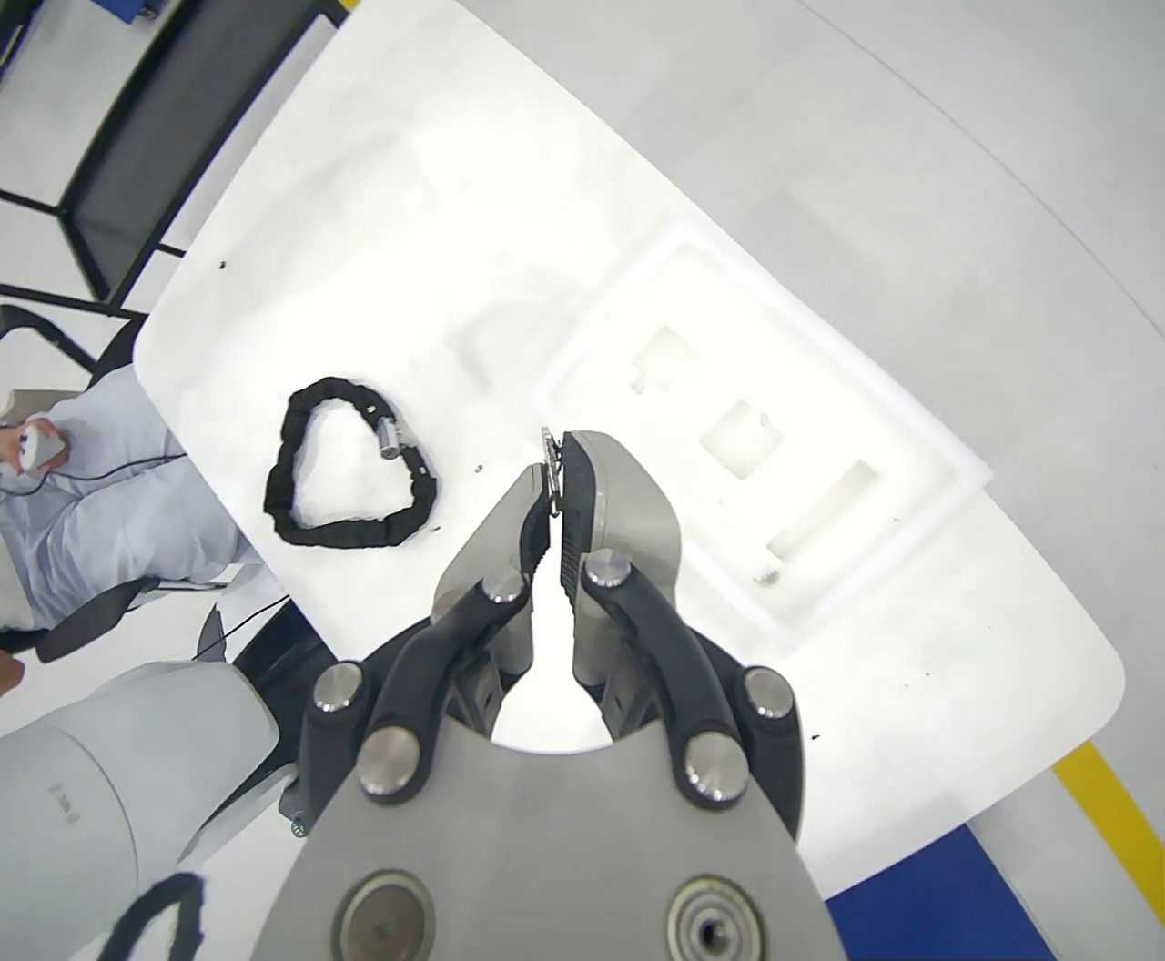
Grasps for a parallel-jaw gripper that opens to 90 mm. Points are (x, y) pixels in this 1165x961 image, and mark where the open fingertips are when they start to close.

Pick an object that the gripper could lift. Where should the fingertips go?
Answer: [[362, 508], [370, 555]]

